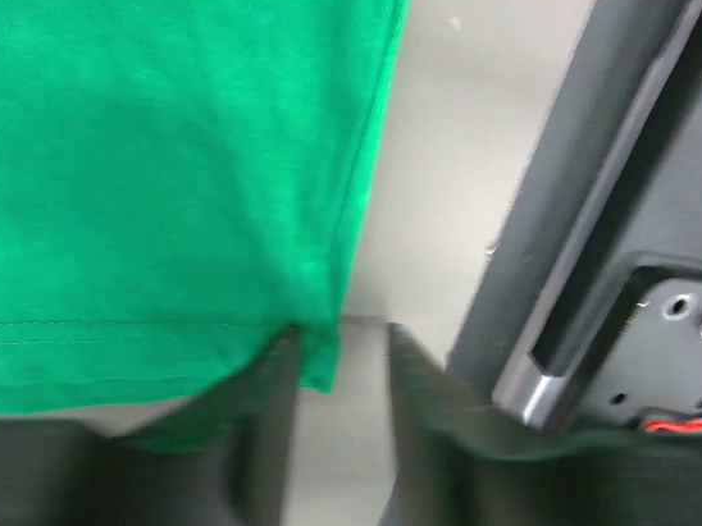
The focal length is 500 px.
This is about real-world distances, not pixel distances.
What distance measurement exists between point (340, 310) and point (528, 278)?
2.97 inches

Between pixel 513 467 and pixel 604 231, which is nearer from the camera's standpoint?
pixel 513 467

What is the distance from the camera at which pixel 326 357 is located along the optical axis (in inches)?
6.08

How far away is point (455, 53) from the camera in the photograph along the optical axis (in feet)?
0.394

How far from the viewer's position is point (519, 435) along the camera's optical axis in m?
0.070

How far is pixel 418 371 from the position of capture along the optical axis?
104mm

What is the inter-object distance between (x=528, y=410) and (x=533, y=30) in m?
0.134

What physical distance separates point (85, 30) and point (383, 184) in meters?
0.076

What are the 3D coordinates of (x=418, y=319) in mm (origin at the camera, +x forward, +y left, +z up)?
(158, -21, -18)

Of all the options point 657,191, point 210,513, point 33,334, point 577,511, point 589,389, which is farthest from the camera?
point 589,389

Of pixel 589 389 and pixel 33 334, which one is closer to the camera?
pixel 33 334

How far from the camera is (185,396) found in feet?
0.499

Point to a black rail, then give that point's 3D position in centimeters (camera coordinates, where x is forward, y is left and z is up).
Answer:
(616, 190), at (16.0, -8.4, 2.3)

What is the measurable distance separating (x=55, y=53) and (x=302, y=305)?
3.31 inches

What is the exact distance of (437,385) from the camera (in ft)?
0.316

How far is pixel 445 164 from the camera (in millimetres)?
134

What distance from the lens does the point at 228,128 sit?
11.6 cm

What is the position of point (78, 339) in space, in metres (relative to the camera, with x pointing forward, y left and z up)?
(0.135, 0.075, -0.021)
